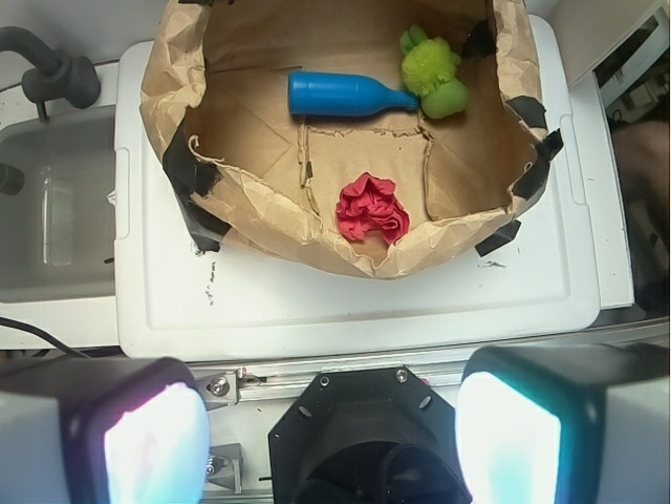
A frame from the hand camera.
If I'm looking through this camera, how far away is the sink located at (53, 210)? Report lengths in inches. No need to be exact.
approx. 12 in
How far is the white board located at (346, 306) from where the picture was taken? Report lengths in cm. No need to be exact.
approx. 28 cm
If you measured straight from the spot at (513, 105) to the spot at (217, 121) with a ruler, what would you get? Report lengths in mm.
approx. 230 mm
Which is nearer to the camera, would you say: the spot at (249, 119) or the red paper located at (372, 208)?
the red paper located at (372, 208)
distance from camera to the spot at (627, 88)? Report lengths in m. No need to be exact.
approx. 0.29 m
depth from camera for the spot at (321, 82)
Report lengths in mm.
approx. 267 mm
